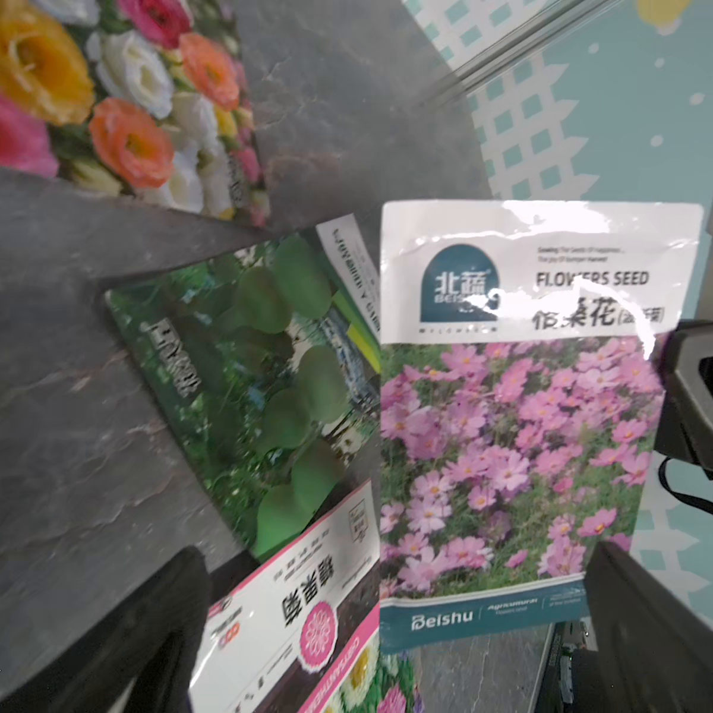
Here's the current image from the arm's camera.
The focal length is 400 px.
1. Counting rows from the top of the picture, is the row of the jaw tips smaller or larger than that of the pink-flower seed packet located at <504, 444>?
The row number is larger for the jaw tips.
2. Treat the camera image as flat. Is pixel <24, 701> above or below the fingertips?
In the camera image, pixel <24, 701> is below the fingertips.
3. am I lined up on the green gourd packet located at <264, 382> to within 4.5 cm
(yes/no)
No.
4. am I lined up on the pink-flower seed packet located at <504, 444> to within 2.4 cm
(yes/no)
No.
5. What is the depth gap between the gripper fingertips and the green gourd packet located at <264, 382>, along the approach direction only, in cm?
Approximately 9.5 cm.
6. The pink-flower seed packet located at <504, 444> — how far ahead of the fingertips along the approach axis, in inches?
That'd be 1.9 in.
